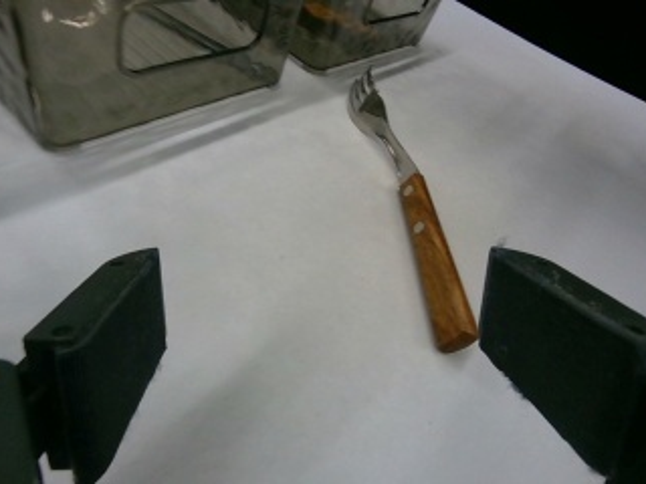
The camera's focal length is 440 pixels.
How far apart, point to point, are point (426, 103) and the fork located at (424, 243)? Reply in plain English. About 15.8 centimeters, straight-line.
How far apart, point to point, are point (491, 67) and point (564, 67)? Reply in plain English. About 11.6 centimeters, straight-line.
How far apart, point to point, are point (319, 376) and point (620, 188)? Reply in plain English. About 28.9 centimeters, straight-line.
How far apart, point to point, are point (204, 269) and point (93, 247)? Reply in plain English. About 4.3 centimeters, straight-line.
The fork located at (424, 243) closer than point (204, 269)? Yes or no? no
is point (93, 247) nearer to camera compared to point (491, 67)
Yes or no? yes
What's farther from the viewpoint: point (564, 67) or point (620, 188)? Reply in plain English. Probably point (564, 67).
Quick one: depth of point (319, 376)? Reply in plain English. It's roughly 15.7 centimeters from the lens.
